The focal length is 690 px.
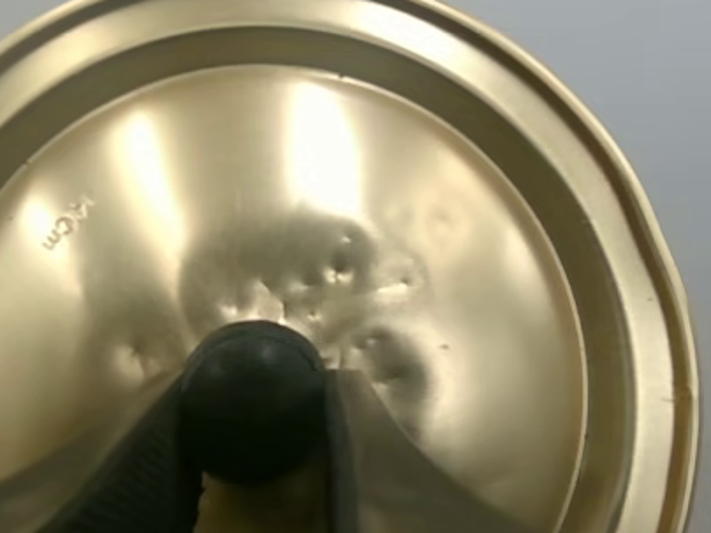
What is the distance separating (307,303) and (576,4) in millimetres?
313

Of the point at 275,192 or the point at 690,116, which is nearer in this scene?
the point at 275,192

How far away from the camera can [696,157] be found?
0.398m

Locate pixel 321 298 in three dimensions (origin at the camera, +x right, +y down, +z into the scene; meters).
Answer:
(-0.007, 0.006, 0.142)

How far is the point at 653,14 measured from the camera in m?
0.380

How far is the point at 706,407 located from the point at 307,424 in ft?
1.361

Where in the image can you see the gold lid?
[113, 266]

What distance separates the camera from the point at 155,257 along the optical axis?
140 mm

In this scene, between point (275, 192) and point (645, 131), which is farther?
point (645, 131)

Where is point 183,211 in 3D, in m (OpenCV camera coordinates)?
(-0.036, -0.011, 0.141)

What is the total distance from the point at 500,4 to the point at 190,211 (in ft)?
0.968

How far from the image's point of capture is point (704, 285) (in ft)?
1.397

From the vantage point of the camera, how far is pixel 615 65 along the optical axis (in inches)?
15.04

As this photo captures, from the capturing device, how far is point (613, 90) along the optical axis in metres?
0.384

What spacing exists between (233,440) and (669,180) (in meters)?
0.357

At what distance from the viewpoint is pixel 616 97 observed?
38.5 centimetres

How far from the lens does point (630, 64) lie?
1.254ft

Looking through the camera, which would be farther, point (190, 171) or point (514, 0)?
point (514, 0)
